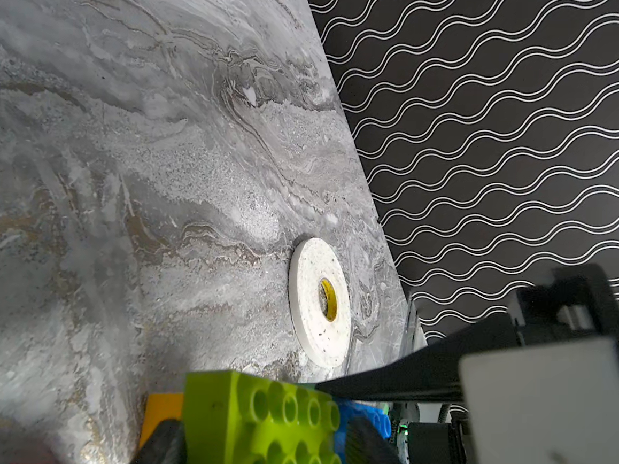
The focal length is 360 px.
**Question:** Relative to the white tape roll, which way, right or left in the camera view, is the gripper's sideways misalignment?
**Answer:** left

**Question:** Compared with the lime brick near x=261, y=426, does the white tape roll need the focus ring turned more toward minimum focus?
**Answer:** no

